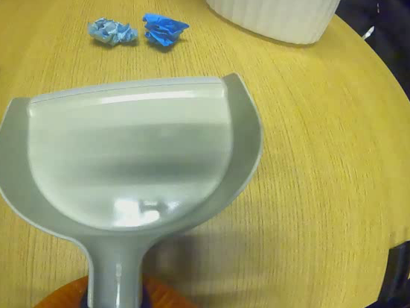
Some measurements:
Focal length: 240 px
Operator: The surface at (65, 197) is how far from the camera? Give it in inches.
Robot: 5.8 in
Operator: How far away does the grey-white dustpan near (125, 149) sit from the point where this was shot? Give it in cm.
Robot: 16.6 cm
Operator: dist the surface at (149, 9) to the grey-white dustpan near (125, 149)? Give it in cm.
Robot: 26.2 cm
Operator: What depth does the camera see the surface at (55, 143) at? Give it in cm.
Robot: 15.9 cm
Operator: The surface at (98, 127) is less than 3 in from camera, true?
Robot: no
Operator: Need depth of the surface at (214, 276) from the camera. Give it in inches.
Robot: 5.9 in
